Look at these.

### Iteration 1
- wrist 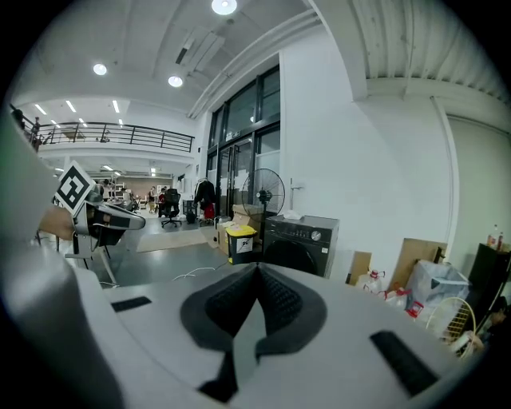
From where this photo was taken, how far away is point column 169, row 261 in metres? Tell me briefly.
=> The depth is 1.55 meters.
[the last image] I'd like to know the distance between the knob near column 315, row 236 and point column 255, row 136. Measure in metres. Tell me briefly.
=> About 2.68 meters apart.

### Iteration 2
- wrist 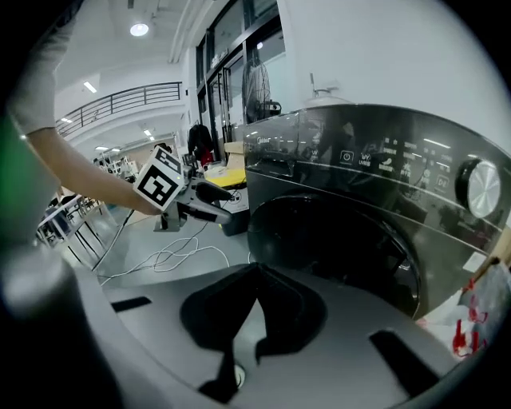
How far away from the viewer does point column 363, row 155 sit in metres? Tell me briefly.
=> Roughly 0.12 meters.
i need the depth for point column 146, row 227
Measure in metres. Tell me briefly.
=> 1.30 meters.
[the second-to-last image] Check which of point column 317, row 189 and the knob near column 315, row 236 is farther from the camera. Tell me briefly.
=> Point column 317, row 189 is further.
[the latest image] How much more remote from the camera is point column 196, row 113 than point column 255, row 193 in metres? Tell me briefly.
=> About 2.69 meters.
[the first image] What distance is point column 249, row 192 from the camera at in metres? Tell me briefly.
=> It's roughly 2.81 meters from the lens.
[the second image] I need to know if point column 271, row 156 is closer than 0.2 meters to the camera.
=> no
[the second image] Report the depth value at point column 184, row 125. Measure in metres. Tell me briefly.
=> Around 4.11 meters.
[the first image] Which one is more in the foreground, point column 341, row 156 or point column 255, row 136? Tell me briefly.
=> Point column 341, row 156, by the look of it.
